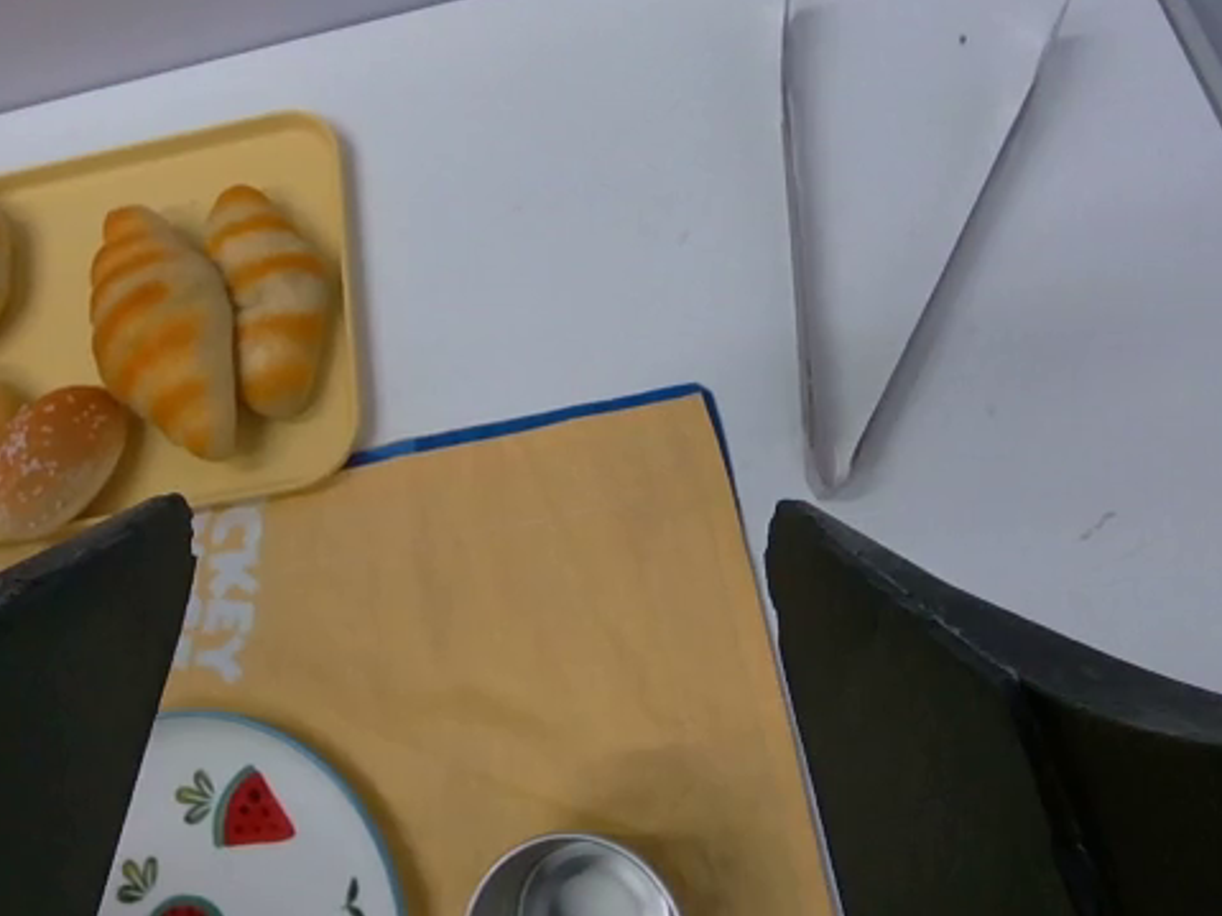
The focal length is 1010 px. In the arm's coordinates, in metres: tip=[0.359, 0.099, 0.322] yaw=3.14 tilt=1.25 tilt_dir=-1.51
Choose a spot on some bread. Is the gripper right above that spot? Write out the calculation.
Bread: at (164, 317)
Going straight down, the gripper lands at: (636, 700)
Offset right in the picture ≈ -0.205 m
Offset up in the picture ≈ 0.168 m
Picture right, in the arm's axes = (cos(yaw), sin(yaw)) = (cos(3.14), sin(3.14)) = (-1.000, 0.002)
Picture up, in the arm's axes = (-sin(yaw), cos(yaw)) = (-0.002, -1.000)
Move = offset right × picture right + offset up × picture up = -0.205 × (-1.000, 0.002) + 0.168 × (-0.002, -1.000) = (0.205, -0.168) m
New position = tip + move = (0.359, 0.099) + (0.205, -0.168) = (0.564, -0.069) m
Length of the move = √(0.205² + (-0.168)²) = 0.265 m
Lined up (within 0.02 m)? 0.265 ≥ 0.02, so no
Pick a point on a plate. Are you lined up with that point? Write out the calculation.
Plate: at (248, 904)
Going straight down, the gripper lands at: (636, 700)
Offset right in the picture ≈ -0.166 m
Offset up in the picture ≈ -0.082 m
Picture right, in the arm's axes = (cos(yaw), sin(yaw)) = (cos(3.14), sin(3.14)) = (-1.000, 0.002)
Picture up, in the arm's axes = (-sin(yaw), cos(yaw)) = (-0.002, -1.000)
Move = offset right × picture right + offset up × picture up = -0.166 × (-1.000, 0.002) + (-0.082) × (-0.002, -1.000) = (0.166, 0.082) m
New position = tip + move = (0.359, 0.099) + (0.166, 0.082) = (0.525, 0.181) m
Length of the move = √(0.166² + 0.082²) = 0.185 m
Lined up (within 0.02 m)? 0.185 ≥ 0.02, so no
